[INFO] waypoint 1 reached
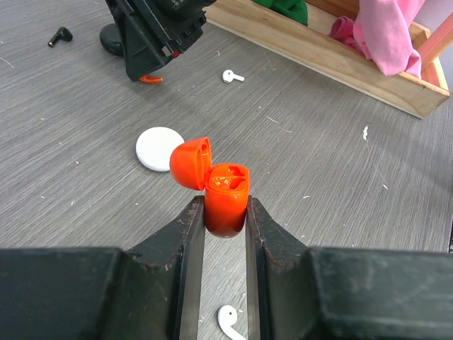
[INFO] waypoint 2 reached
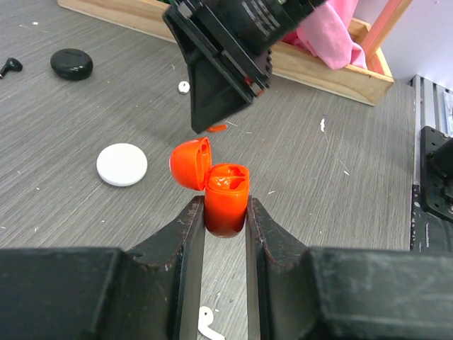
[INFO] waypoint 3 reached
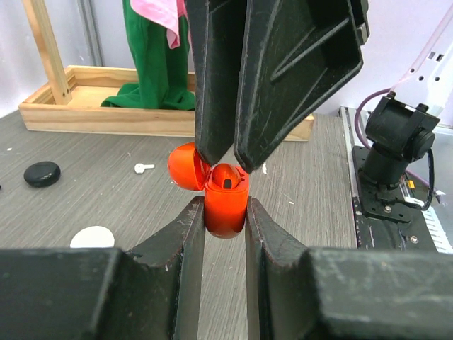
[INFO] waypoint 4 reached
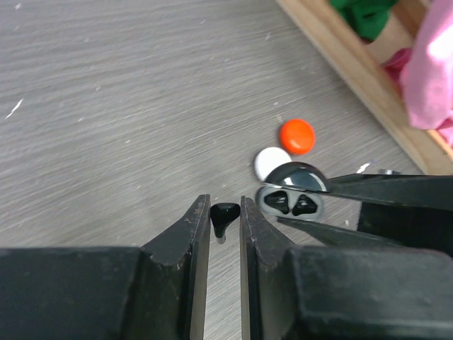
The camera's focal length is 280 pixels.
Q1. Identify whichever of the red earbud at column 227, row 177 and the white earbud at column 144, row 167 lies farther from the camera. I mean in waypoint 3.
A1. the white earbud

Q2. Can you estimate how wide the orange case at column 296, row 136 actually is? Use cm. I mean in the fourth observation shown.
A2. roughly 5.1 centimetres

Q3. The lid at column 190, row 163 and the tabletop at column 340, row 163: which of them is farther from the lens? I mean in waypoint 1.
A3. the tabletop

